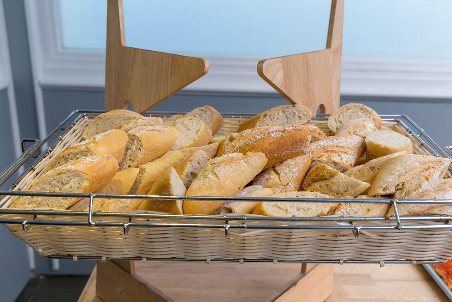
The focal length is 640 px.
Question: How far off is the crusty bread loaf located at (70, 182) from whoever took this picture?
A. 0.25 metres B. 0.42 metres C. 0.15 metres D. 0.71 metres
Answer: D

